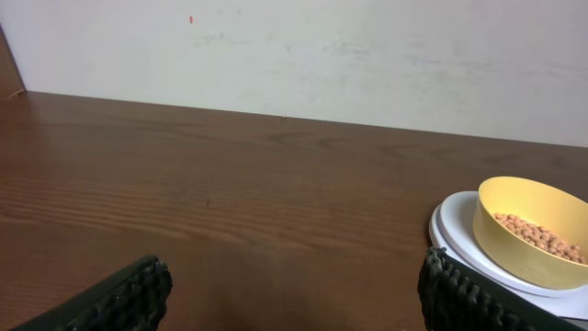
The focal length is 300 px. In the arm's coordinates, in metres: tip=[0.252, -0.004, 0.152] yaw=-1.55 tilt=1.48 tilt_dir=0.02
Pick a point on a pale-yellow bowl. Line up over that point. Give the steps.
Pale-yellow bowl: at (513, 196)
Spot straight below the gripper: below the image
Gap right in the image ≈ 0.249 m
Gap up in the image ≈ 0.199 m
Image right, in the arm's axes = (cos(yaw), sin(yaw)) = (cos(-1.55), sin(-1.55)) = (0.021, -1.000)
Image up, in the arm's axes = (-sin(yaw), cos(yaw)) = (1.000, 0.021)
Move = gap right × image right + gap up × image up = 0.249 × (0.021, -1.000) + 0.199 × (1.000, 0.021) = (0.204, -0.245) m
New position = tip + move = (0.252, -0.004) + (0.204, -0.245) = (0.456, -0.249) m
Distance to move = √(0.204² + (-0.245)²) = 0.319 m
Lined up to begin with (within 0.02 m)? 0.319 ≥ 0.02, so no
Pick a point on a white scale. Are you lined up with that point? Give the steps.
White scale: at (564, 302)
Spot straight below the gripper: below the image
Gap right in the image ≈ 0.254 m
Gap up in the image ≈ 0.100 m
Image right, in the arm's axes = (cos(yaw), sin(yaw)) = (cos(-1.55), sin(-1.55)) = (0.021, -1.000)
Image up, in the arm's axes = (-sin(yaw), cos(yaw)) = (1.000, 0.021)
Move = gap right × image right + gap up × image up = 0.254 × (0.021, -1.000) + 0.100 × (1.000, 0.021) = (0.105, -0.252) m
New position = tip + move = (0.252, -0.004) + (0.105, -0.252) = (0.357, -0.256) m
Distance to move = √(0.105² + (-0.252)²) = 0.273 m
Lined up (within 0.02 m)? 0.273 ≥ 0.02, so no
